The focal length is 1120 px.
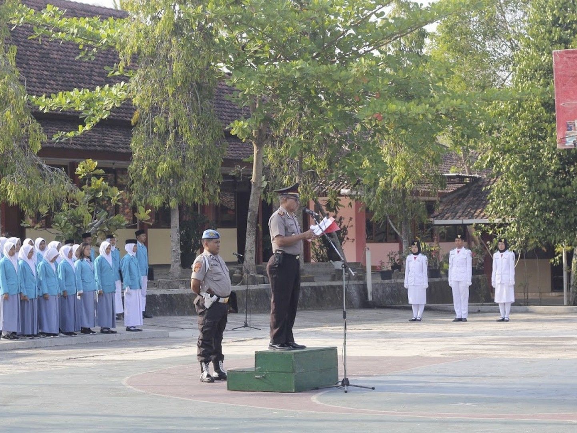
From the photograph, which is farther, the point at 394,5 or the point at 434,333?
the point at 394,5

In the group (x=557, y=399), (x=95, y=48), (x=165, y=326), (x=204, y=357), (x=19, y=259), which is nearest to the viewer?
(x=557, y=399)

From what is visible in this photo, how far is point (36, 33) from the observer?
85.4 ft

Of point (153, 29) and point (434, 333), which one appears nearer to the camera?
point (434, 333)

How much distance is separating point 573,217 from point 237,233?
36.5 feet

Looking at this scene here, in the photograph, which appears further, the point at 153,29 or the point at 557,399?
the point at 153,29

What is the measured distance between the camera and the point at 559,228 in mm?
27926

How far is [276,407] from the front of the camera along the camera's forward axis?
409 inches

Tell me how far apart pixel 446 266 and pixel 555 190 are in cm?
718

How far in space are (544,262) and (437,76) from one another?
43.4 ft

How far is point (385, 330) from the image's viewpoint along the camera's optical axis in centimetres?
2165

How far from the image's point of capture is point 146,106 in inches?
984

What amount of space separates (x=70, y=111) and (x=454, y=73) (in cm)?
1002

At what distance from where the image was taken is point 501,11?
41.3 metres

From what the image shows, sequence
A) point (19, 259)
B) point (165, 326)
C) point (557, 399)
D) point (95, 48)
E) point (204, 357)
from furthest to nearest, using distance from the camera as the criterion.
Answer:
point (95, 48) > point (165, 326) > point (19, 259) > point (204, 357) > point (557, 399)

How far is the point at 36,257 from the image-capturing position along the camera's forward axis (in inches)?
754

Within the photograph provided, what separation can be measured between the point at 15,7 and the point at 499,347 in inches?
474

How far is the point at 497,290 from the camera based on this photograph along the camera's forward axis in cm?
2498

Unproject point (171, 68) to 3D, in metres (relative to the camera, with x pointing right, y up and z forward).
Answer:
(-2.59, 3.27, 24.80)

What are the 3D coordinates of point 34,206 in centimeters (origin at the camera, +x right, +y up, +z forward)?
(-510, 20, 2250)

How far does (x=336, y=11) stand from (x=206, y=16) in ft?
9.19

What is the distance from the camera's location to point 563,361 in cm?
1424

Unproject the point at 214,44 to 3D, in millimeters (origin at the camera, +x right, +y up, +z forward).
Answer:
(-1641, 3841, 24989)
